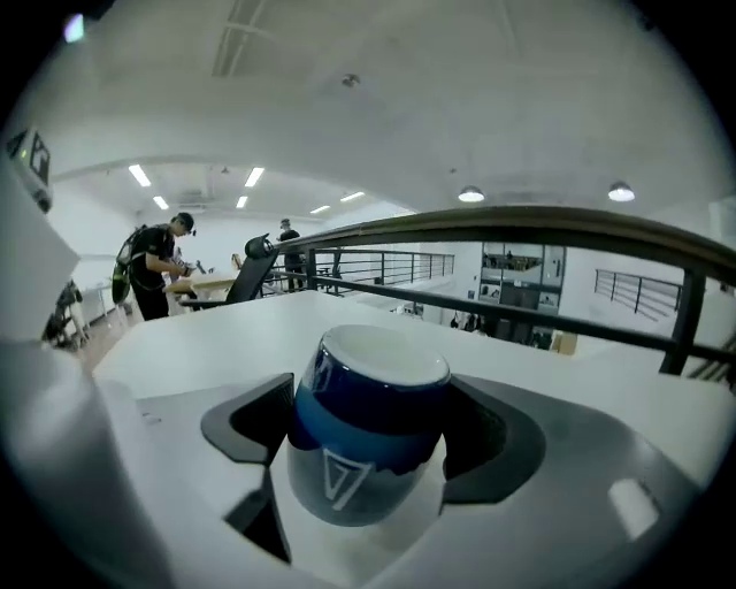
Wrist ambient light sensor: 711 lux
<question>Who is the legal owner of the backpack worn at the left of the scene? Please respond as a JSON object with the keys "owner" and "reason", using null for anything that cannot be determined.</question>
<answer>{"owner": null, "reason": "Legal ownership cannot be determined from a photograph."}</answer>
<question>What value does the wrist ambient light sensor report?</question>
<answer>The wrist ambient light sensor reports 711 lux.</answer>
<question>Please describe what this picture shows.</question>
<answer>The picture shows a blue cup between the dark fingers of a gripper above a white surface, with a railing and two people in a large white room behind it.</answer>
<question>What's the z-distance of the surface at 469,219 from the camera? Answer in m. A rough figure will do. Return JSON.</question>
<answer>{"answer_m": 0.4}</answer>
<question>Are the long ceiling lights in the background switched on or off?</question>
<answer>The long ceiling lights are switched on.</answer>
